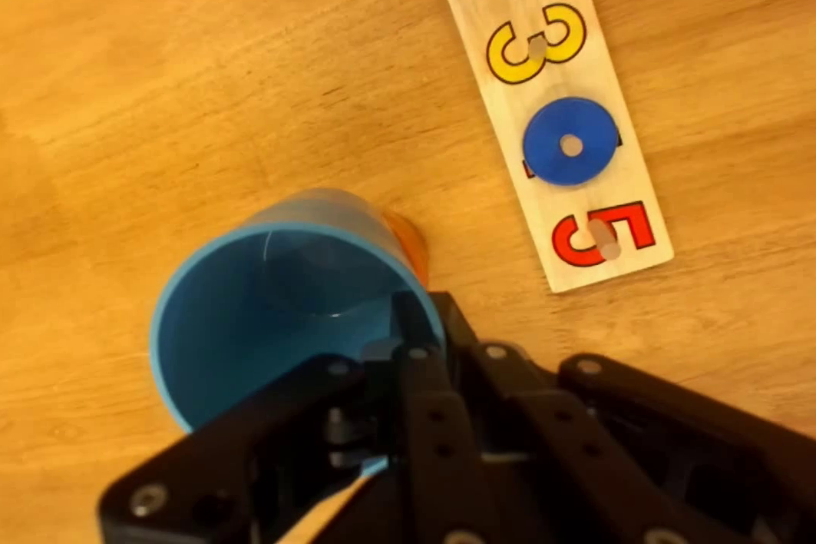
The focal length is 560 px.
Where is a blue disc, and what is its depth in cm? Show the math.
Location: (571, 116)
Edges: (530, 121), (609, 161)
Size in the image = √((609 - 530)² + (161 - 121)²) = 89 px
True size ≈ 3.8 cm
Distance = focal length × true size / size in the image = 560 × 3.8 / 89 = 23.9 cm
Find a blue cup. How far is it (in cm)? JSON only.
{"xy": [275, 299], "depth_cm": 23.2}
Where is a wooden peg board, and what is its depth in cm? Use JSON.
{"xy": [523, 81], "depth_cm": 25.4}
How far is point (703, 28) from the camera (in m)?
0.239
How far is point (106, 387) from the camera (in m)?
0.397
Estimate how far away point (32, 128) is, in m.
0.361
